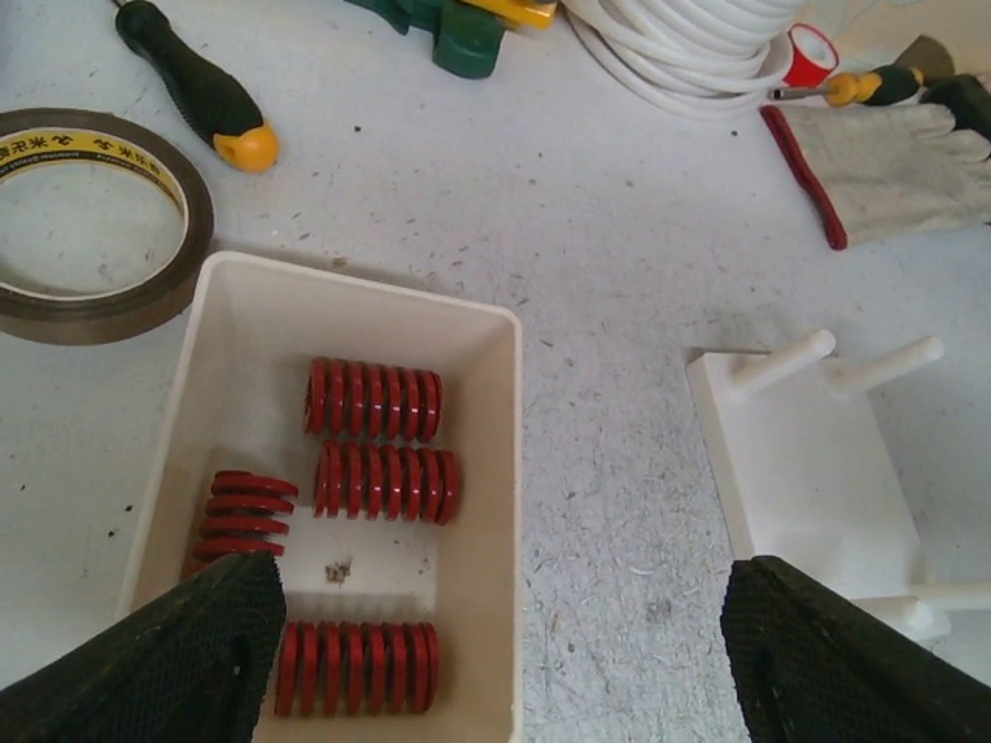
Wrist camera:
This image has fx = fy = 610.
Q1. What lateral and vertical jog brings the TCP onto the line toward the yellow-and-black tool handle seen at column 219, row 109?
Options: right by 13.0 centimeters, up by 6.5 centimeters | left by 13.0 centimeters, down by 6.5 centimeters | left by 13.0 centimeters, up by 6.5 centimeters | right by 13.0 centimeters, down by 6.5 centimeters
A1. left by 13.0 centimeters, up by 6.5 centimeters

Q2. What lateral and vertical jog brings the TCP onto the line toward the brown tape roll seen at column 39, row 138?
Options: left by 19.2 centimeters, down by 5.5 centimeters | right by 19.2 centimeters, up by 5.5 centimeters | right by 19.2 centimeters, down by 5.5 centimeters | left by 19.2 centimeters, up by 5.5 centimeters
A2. left by 19.2 centimeters, up by 5.5 centimeters

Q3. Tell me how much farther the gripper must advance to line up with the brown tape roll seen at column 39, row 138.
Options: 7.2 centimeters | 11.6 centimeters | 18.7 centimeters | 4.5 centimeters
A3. 18.7 centimeters

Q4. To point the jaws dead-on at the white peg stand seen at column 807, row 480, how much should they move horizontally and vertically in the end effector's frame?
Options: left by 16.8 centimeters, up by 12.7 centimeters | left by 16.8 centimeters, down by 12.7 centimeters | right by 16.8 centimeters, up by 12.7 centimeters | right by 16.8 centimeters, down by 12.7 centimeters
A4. right by 16.8 centimeters, down by 12.7 centimeters

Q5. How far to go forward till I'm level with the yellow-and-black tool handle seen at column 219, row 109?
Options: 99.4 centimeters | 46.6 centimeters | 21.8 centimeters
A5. 21.8 centimeters

